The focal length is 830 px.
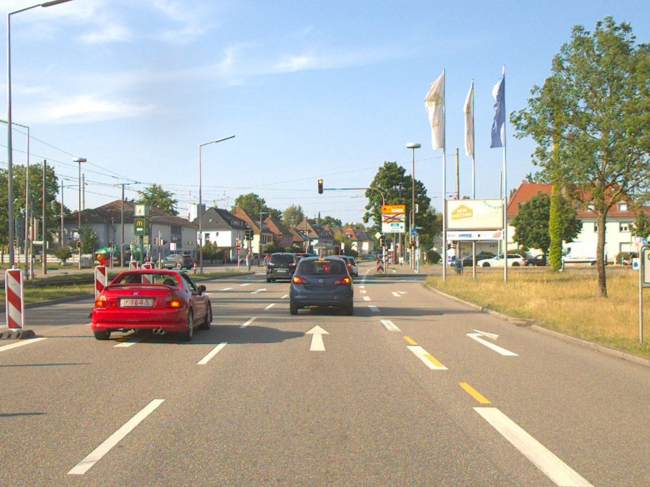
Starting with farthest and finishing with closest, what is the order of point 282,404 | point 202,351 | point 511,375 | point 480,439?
point 202,351, point 511,375, point 282,404, point 480,439

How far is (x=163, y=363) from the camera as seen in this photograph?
11506 millimetres

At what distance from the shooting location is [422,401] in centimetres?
891

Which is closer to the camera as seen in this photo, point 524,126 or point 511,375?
point 511,375

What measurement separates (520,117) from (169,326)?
69.0 feet

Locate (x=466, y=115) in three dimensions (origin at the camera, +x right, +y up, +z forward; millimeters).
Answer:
(8079, 7032, 48080)

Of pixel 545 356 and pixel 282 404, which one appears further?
pixel 545 356

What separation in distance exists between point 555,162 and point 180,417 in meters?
24.7

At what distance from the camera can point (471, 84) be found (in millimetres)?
48062

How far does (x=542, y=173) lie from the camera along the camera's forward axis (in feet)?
96.1

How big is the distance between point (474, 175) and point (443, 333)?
3250 cm

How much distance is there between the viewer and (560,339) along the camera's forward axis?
16.1m

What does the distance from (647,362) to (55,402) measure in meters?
8.89

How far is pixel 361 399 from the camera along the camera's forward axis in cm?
889

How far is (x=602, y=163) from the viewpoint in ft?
92.1

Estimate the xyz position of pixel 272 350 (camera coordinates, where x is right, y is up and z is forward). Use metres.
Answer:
(-0.84, -1.63, 13.26)

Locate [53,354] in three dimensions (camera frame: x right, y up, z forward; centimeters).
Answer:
(-408, -159, 1241)

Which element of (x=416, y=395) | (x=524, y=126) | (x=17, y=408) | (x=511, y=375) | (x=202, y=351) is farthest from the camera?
(x=524, y=126)

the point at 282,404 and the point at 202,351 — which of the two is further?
the point at 202,351

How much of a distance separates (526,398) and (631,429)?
1639 mm

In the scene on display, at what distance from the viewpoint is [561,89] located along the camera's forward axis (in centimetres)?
2923

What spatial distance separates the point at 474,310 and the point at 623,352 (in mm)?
10507

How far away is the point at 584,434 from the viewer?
24.0 feet
